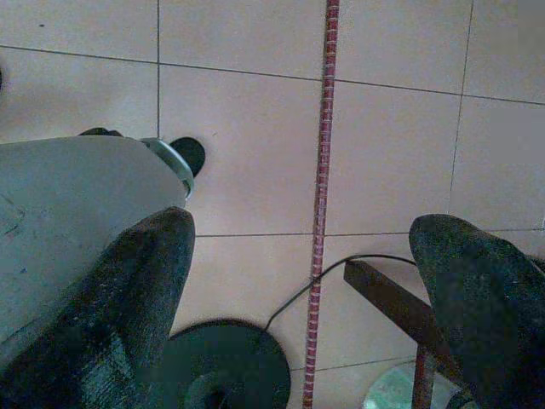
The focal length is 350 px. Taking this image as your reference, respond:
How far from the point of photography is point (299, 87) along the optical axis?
63.7 centimetres

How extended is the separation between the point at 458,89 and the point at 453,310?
2.563 feet

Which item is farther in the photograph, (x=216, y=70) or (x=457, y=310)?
(x=216, y=70)

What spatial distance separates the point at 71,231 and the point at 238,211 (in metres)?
0.551

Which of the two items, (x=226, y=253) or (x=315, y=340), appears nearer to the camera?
(x=226, y=253)

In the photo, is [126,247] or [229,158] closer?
[126,247]

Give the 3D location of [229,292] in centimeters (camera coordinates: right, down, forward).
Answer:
(-8.5, 18.1, 66.7)

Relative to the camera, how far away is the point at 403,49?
2.204ft

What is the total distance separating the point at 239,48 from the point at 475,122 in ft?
1.769

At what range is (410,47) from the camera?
2.218 ft

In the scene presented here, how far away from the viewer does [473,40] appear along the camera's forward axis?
2.349 feet

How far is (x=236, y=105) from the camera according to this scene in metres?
0.613

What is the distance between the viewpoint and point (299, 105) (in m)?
0.645

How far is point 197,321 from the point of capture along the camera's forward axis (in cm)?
66.1

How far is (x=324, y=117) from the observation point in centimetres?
66.1

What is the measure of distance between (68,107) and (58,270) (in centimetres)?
56.8

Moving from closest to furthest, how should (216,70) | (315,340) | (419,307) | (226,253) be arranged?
(419,307) < (216,70) < (226,253) < (315,340)

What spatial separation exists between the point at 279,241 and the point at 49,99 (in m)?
0.466

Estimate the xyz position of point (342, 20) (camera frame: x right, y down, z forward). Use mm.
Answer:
(130, -337, 633)

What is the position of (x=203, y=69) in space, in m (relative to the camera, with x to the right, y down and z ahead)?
(-0.119, -0.226, 0.586)

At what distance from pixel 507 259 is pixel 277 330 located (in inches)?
27.19

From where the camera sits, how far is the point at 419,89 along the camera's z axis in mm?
697

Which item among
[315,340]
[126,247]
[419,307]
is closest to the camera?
[126,247]
